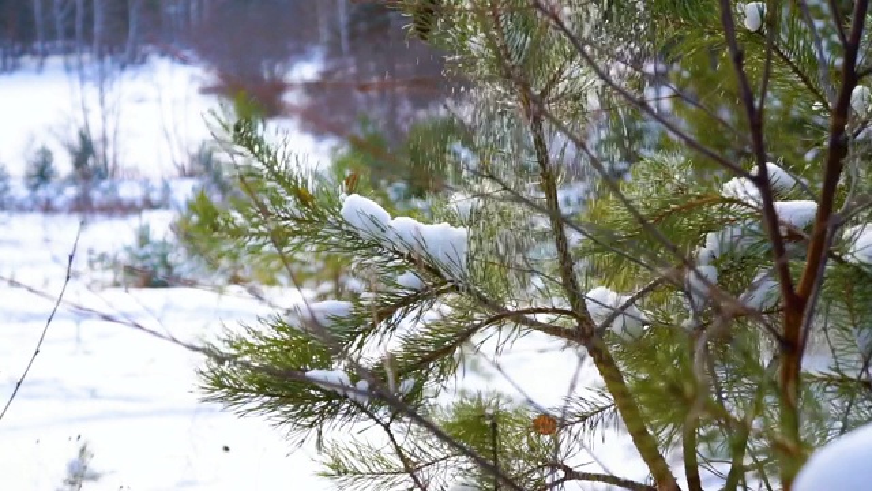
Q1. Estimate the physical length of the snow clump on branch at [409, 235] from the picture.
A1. 0.17 meters

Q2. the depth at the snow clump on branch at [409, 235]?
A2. 1.84 meters

